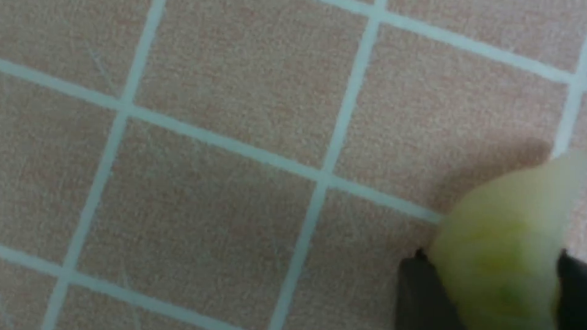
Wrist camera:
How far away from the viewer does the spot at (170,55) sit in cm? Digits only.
13.3
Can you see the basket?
no
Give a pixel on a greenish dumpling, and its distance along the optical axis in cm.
(501,241), 12.5 cm
